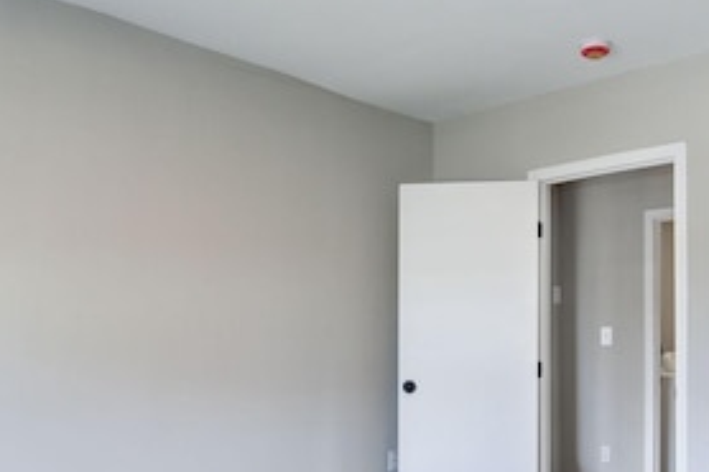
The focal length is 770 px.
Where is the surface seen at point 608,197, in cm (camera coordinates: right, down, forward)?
(173, -24, 517)

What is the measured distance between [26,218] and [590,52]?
2.39m

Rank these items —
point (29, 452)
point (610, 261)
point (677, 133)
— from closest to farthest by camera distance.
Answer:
point (29, 452), point (677, 133), point (610, 261)

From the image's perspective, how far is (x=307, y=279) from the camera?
3.85 m

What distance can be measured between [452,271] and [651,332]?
1677mm

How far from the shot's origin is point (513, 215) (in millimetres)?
4073

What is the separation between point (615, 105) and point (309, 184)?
5.08 feet

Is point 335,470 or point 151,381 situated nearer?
point 151,381

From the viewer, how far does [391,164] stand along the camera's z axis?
14.5ft

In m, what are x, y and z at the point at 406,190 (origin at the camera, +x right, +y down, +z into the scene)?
(0.30, -0.23, 4.24)

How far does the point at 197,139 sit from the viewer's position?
11.5 ft

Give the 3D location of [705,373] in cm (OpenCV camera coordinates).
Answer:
(156, 61, 323)

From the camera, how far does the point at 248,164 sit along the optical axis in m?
3.68

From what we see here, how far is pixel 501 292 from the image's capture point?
4032 millimetres

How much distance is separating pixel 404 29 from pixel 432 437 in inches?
80.3

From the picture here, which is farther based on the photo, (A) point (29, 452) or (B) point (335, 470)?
(B) point (335, 470)

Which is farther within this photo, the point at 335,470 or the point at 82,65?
the point at 335,470

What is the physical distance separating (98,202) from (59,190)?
15 centimetres

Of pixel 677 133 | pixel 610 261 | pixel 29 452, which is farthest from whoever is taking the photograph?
pixel 610 261

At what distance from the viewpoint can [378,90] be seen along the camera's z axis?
4.09m

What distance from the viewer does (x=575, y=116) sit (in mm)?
3933

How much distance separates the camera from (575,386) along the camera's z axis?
16.8 ft

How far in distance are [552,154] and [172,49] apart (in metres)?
1.90
